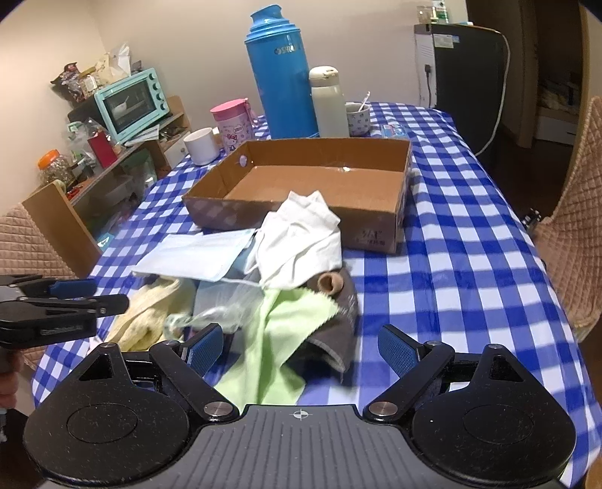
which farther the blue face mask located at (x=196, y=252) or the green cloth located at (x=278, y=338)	blue face mask
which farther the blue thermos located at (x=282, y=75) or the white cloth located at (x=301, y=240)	blue thermos
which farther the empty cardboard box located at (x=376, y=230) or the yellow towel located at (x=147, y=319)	empty cardboard box
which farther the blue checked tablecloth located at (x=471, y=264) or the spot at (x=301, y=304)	blue checked tablecloth located at (x=471, y=264)
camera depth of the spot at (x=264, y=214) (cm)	38.0
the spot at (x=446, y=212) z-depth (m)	0.376
